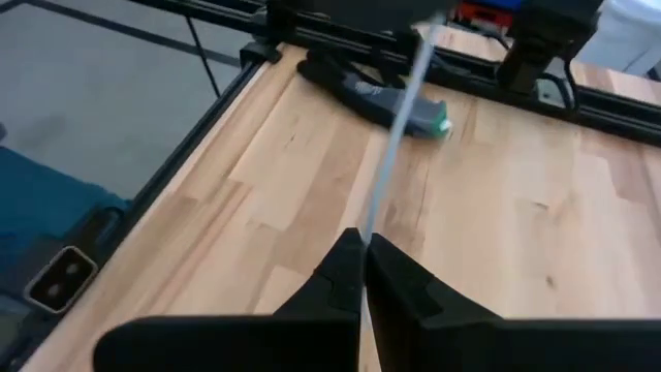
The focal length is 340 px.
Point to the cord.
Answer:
(373,211)

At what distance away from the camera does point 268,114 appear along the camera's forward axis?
1.398 feet

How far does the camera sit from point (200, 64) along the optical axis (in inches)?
65.44

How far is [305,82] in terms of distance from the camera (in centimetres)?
47.1

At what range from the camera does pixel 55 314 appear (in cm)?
25.5

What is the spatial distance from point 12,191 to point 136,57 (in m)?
1.435

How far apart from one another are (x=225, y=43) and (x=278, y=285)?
178.8cm

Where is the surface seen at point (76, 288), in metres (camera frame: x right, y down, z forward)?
(-0.205, 0.081, 0.266)

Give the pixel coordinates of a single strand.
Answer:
(398,114)

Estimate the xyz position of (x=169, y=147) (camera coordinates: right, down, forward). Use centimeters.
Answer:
(-65.6, -16.4, 134.8)

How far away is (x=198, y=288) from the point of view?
0.951ft

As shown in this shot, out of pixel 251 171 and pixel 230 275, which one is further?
pixel 251 171

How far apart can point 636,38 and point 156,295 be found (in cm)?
167.8

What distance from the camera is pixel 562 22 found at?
0.384 metres

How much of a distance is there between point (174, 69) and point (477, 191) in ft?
5.439

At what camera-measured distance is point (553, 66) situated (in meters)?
0.467

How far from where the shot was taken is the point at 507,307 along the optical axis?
1.011 ft

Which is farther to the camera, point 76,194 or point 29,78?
point 29,78

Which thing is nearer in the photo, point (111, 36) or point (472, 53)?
point (472, 53)
